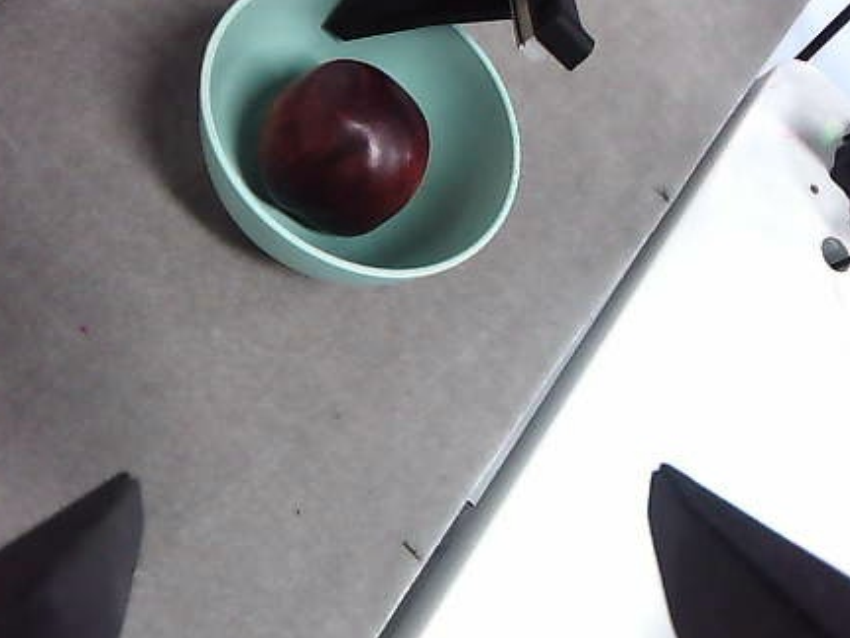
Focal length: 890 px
Operator: the apple how wide
Reply in plain English.
Robot: The physical width of the apple comes out to 6.0 centimetres.
